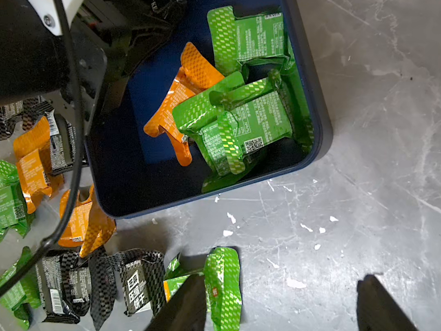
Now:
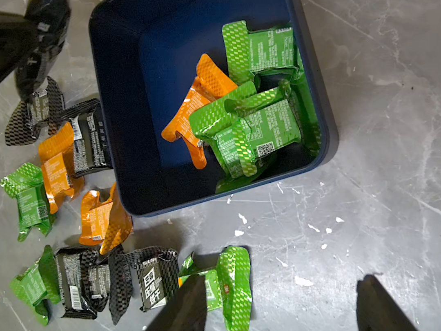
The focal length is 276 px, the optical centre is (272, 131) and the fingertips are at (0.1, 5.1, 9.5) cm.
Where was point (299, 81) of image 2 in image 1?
[289, 71]
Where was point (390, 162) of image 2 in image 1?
[388, 158]
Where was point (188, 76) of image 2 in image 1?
[172, 66]
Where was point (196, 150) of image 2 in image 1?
[180, 146]
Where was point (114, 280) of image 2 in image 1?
[96, 284]
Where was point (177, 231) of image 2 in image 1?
[163, 232]
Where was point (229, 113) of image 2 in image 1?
[215, 106]
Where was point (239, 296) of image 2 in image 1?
[229, 299]
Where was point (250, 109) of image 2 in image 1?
[237, 102]
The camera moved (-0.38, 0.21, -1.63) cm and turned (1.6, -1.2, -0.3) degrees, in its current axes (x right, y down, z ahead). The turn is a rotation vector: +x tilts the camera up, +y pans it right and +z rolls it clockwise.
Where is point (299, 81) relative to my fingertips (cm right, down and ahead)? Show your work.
Same point in image 1: (289, 71)
Lens distortion: small
With the camera's turn undone = (289, 71) rotated by (-1.6, 1.2, 0.3) degrees = (295, 79)
Shift in x = 295 - 299 = -4 px, too small to triangulate
Depth ≈ 23.6 cm
Right of the camera ≈ 2.2 cm
Down from the camera ≈ -4.0 cm
Offset = (right, down, depth) - fingertips = (2.2, -4.0, 23.6) - (0.1, 5.1, 9.5) = (2.1, -9.1, 14.1) cm
Would the fingertips close on that exact spot? no
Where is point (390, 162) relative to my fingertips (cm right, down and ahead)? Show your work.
Same point in image 1: (388, 158)
Lens distortion: small
With the camera's turn undone = (388, 158) rotated by (-1.6, 1.2, 0.3) degrees = (395, 167)
Shift in x = 395 - 390 = 5 px, too small to triangulate
Depth ≈ 22.4 cm
Right of the camera = (x - centre x) · depth / focal length = (390 - 272) · 22.4 / 276 = 9.6 cm
Down from the camera = (y - centre y) · depth / focal length = (162 - 131) · 22.4 / 276 = 2.5 cm
Offset = (right, down, depth) - fingertips = (9.6, 2.5, 22.4) - (0.1, 5.1, 9.5) = (9.5, -2.6, 12.9) cm
Would the fingertips close on that exact spot? no
